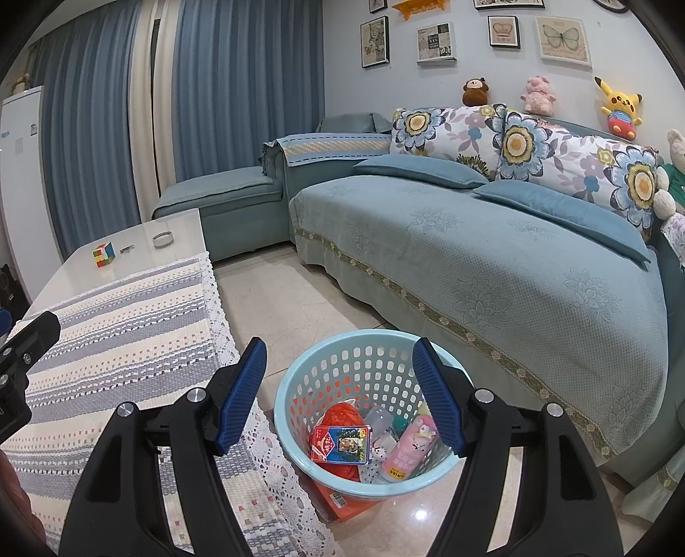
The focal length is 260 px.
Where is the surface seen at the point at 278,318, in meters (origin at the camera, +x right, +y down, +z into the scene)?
(-0.245, 0.155, 0.994)

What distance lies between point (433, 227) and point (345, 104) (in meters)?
1.995

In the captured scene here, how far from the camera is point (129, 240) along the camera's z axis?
0.752m

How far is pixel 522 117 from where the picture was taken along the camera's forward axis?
75.2 centimetres

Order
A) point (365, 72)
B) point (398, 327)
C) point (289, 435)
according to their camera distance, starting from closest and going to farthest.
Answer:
point (289, 435) < point (398, 327) < point (365, 72)

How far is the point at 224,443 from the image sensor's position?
63 mm

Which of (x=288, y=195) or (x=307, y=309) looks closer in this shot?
(x=307, y=309)

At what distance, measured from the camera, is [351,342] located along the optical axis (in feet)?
1.384

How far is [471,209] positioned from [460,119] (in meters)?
0.629

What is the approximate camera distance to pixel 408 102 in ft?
4.864

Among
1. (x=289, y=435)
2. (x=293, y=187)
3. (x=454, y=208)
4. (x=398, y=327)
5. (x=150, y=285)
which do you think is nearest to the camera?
(x=289, y=435)

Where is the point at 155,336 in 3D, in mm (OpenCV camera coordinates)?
(-278, 86, 317)

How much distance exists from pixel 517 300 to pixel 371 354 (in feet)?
1.053

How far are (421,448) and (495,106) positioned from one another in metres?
1.287

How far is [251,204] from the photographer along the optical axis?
1.305m

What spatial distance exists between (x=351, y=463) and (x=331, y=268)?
873 mm

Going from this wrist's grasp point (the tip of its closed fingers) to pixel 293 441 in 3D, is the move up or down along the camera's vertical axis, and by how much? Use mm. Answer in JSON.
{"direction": "down", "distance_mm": 150}

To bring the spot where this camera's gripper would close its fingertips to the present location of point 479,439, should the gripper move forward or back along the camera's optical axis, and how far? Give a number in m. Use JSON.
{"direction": "back", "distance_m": 0.072}

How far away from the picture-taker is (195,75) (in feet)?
4.870

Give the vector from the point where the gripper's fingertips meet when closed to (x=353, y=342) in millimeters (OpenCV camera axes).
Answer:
(18, 68, 295)

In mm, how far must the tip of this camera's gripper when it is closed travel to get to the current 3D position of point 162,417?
90

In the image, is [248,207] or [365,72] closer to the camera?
[248,207]

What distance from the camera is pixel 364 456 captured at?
1.027 feet

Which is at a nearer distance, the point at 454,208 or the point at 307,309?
the point at 454,208

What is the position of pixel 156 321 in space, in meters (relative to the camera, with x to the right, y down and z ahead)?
(-0.301, 0.069, 0.347)

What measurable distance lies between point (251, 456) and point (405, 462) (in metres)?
0.236

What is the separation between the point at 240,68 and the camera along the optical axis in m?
1.655
